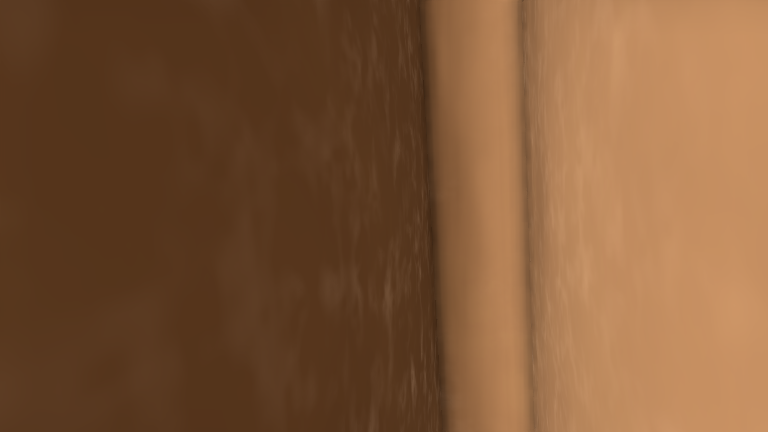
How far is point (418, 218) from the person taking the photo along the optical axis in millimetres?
770

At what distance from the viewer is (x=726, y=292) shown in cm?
16.4

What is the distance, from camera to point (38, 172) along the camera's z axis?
115 millimetres

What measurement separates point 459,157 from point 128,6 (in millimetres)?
812

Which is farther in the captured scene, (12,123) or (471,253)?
(471,253)

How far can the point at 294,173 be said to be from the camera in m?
0.271

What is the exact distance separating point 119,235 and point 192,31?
9.1cm

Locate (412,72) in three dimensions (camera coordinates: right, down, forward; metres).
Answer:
(0.050, -0.251, 0.769)

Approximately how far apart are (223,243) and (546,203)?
1.742 feet

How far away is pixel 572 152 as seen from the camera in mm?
433

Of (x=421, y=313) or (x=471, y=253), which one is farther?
(x=471, y=253)

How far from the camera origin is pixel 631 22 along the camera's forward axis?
25.3cm

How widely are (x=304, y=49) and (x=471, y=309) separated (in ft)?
2.523

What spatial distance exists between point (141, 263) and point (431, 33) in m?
0.867

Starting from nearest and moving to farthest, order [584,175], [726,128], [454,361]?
[726,128]
[584,175]
[454,361]

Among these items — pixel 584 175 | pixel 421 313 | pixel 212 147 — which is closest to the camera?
pixel 212 147

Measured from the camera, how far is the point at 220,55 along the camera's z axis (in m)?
0.199

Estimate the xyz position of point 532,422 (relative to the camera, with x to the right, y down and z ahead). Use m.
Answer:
(0.322, 0.448, 0.954)

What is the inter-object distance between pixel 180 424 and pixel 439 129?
2.703 ft

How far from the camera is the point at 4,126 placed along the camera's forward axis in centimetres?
10.7

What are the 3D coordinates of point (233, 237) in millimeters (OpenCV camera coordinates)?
(-69, 10, 203)

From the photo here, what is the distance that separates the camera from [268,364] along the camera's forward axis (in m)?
0.230
